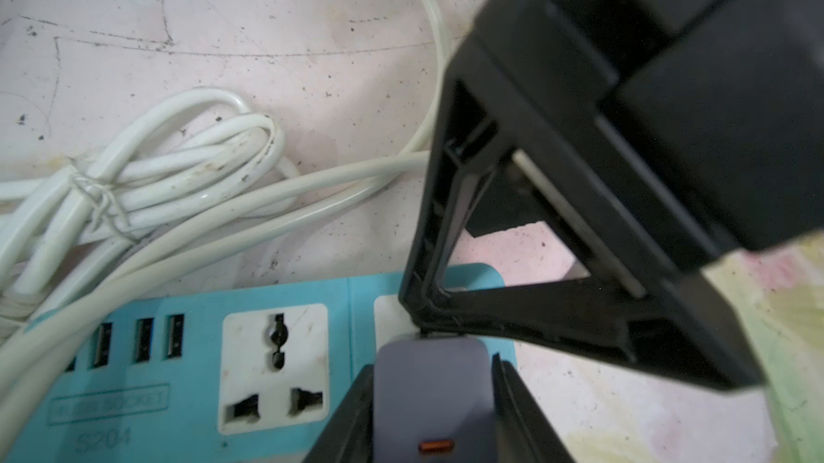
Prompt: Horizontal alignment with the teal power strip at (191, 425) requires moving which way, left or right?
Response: I'd say left.

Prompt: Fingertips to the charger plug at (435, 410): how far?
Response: The fingertips are 2.5 cm from the charger plug at (435, 410).

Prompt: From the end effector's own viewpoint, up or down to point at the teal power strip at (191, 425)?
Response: Should be down.

